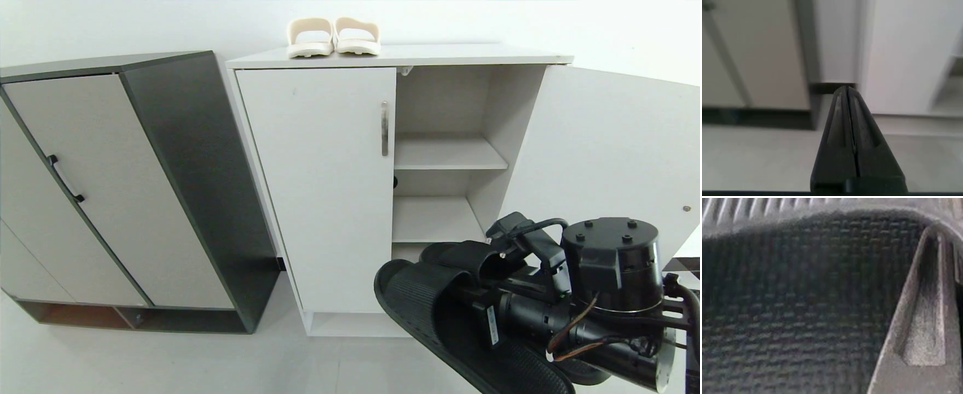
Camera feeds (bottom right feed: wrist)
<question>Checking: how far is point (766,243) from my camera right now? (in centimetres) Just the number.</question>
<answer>12.7</answer>
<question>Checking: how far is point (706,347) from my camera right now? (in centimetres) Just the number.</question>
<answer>11.6</answer>
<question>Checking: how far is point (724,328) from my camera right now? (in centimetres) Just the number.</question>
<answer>11.8</answer>
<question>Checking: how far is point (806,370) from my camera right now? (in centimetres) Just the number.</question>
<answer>11.0</answer>
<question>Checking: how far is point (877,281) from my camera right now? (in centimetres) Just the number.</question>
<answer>11.6</answer>
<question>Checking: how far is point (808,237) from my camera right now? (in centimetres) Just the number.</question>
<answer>12.4</answer>
